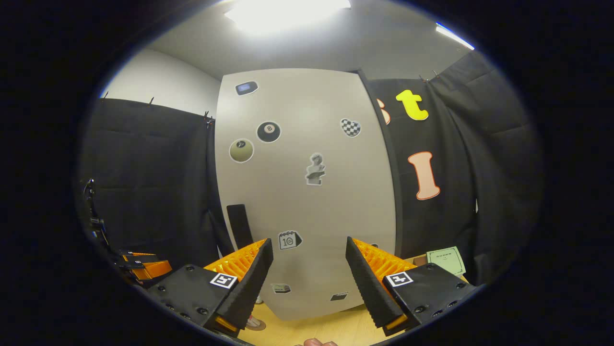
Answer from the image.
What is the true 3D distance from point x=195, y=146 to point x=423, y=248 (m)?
About 1.434 m

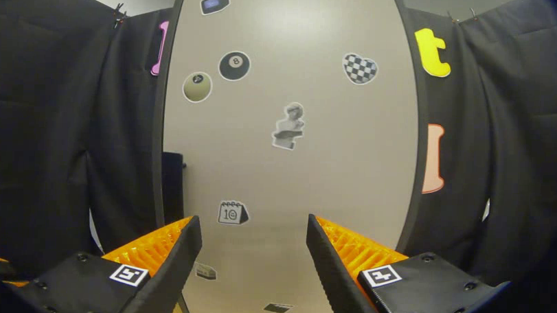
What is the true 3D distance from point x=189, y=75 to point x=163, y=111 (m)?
About 0.072 m

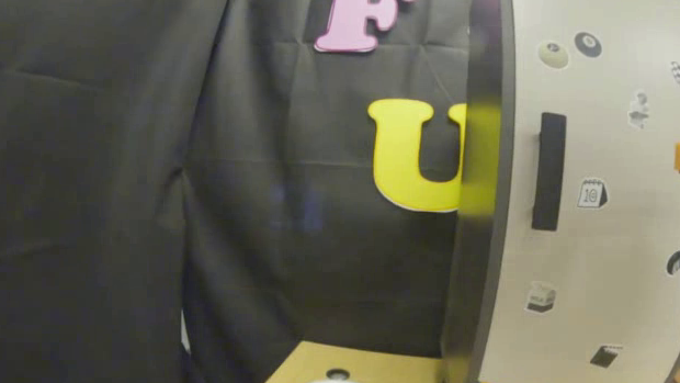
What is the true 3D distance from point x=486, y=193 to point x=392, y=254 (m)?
About 0.466 m

